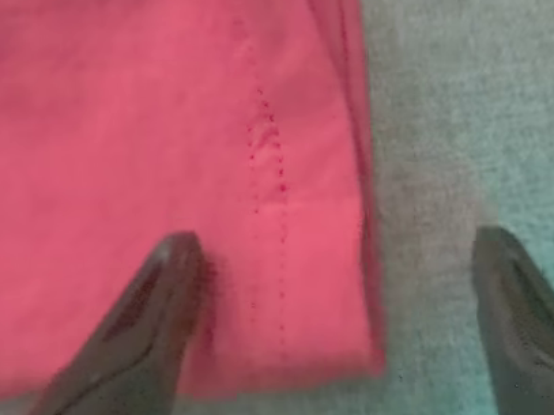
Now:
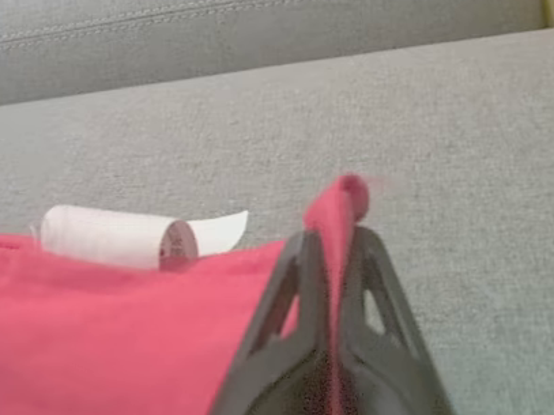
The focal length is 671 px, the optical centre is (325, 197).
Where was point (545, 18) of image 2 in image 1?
out of view
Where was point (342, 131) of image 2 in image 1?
out of view
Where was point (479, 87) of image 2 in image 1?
out of view
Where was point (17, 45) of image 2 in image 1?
out of view
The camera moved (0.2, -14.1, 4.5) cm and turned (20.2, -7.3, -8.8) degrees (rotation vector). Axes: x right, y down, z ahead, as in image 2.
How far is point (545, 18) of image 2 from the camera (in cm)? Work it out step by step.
Match in image 1: out of view, so can't triangulate
Depth by eye: about 49.5 cm
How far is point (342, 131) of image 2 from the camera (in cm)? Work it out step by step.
Match in image 1: out of view, so can't triangulate
Depth by eye: about 26.7 cm
